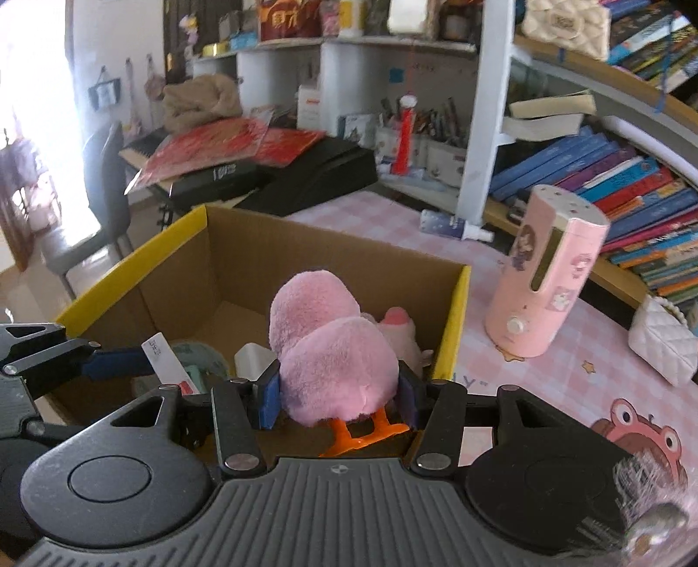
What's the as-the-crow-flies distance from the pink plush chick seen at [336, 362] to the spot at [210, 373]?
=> 19.2 cm
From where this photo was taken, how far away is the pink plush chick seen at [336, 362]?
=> 10.6 cm
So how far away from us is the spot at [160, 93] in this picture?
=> 178.6 cm
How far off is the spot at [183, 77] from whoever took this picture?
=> 159.7 cm
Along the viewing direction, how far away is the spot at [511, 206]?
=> 48.9 cm
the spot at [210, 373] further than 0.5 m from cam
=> Nope
